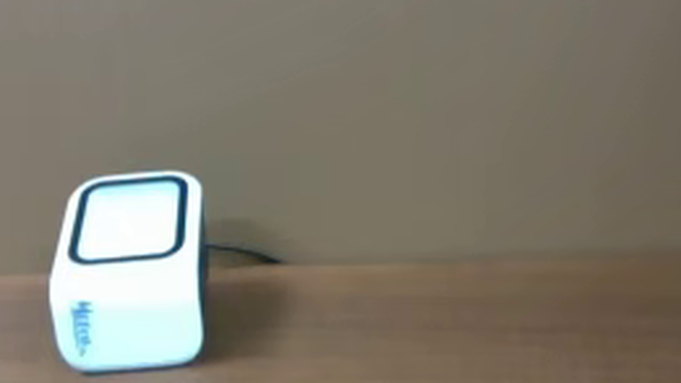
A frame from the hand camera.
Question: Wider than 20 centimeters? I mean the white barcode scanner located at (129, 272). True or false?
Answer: false

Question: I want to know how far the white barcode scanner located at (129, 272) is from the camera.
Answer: around 50.4 centimeters

